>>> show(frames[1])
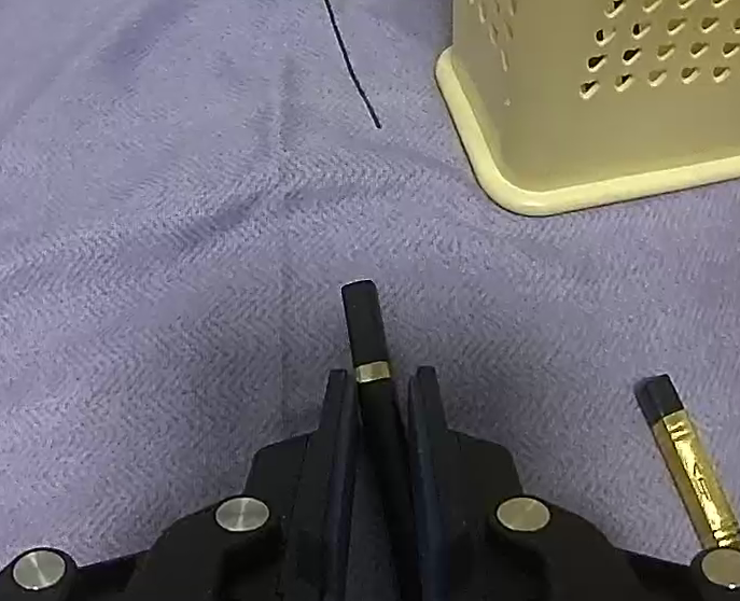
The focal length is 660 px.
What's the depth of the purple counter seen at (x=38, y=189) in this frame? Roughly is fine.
around 159 millimeters
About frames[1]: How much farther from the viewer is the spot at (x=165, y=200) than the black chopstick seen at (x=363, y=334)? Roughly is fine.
around 21 millimeters
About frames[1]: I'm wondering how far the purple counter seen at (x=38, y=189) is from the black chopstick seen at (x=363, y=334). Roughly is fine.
around 97 millimeters
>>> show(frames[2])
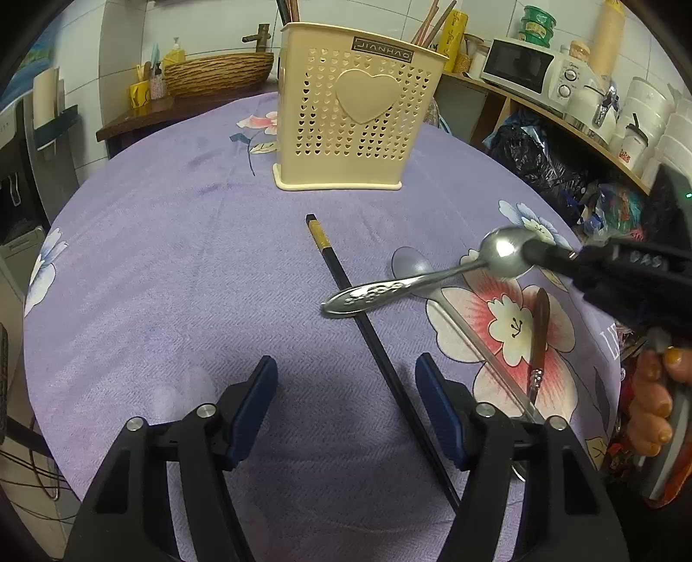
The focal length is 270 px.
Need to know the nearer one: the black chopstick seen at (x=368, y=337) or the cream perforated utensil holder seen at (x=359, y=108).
the black chopstick
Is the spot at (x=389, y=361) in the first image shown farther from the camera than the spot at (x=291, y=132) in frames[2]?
nope
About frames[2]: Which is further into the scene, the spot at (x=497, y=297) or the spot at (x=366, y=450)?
the spot at (x=497, y=297)
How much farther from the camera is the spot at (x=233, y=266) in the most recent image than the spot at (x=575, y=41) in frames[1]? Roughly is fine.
49 millimeters
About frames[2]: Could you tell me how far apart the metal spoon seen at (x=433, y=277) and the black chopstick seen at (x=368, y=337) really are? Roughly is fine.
around 59 millimeters
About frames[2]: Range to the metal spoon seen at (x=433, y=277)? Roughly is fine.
around 164 millimeters
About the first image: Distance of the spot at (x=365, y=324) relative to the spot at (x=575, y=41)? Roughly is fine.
around 70 millimeters
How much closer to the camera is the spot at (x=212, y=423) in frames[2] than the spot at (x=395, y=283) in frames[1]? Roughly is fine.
81 millimeters
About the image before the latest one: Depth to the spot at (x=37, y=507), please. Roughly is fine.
around 120 millimeters
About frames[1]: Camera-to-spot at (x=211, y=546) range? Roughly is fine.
around 78 millimeters
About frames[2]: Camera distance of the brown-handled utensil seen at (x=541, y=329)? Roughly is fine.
around 166 millimeters
